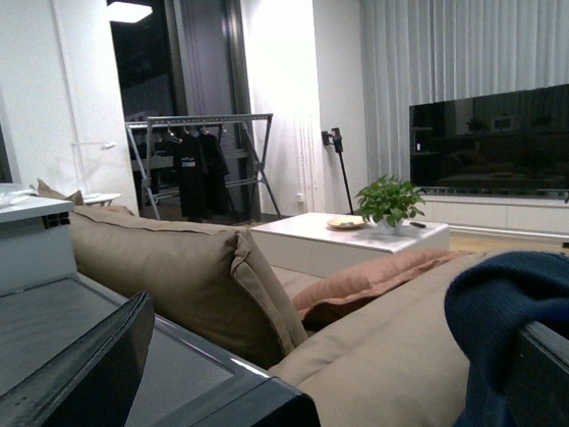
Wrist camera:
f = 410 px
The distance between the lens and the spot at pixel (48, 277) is 637 millimetres.
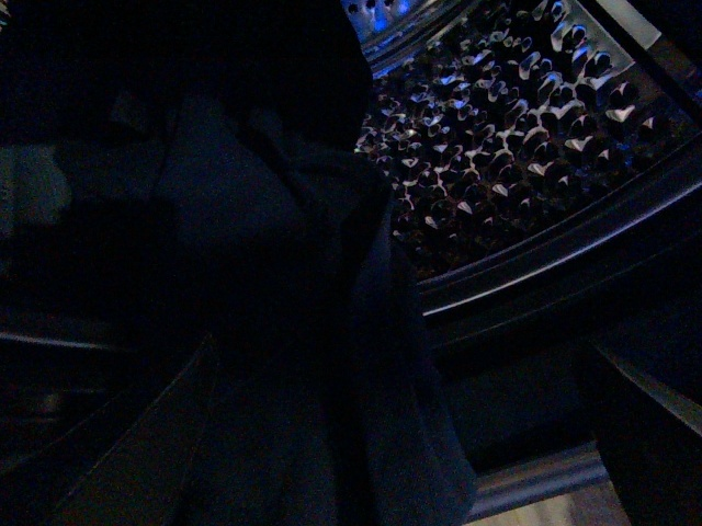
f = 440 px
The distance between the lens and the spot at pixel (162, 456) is 77 millimetres.
